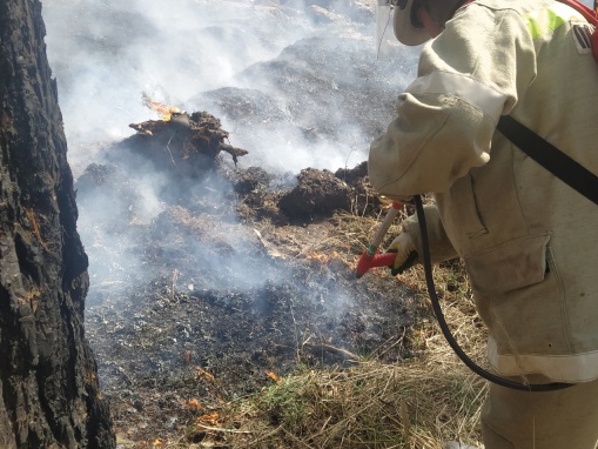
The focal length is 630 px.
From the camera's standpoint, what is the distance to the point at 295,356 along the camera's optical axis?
12.0 ft

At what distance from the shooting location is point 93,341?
3514mm

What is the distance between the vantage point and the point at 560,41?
186 cm

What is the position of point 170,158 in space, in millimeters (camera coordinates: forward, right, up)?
(5544, -1135, 590)

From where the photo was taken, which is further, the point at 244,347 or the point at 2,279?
the point at 244,347

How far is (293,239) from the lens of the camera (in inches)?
193

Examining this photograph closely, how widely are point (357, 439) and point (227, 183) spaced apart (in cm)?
299

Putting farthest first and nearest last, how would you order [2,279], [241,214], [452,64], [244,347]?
[241,214], [244,347], [452,64], [2,279]

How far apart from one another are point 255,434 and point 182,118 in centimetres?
330

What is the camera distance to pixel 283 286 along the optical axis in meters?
4.19

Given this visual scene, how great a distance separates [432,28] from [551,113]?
0.76m

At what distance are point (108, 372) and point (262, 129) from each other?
412 centimetres

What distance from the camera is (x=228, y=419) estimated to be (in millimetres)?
3167

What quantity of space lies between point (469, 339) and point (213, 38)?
7.05 meters

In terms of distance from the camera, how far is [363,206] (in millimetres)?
5363

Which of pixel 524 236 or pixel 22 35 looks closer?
pixel 22 35

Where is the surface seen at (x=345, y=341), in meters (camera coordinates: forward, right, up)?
(3.83, 0.28, -0.70)

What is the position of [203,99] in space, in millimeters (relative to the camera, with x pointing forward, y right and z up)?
(7222, -1103, 1452)

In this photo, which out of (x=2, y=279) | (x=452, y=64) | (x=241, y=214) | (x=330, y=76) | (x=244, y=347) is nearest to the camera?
(x=2, y=279)

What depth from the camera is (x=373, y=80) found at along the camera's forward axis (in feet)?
27.4

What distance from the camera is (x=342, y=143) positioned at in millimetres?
7127

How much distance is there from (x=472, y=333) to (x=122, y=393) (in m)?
2.10

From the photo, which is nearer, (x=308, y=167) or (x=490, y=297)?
(x=490, y=297)
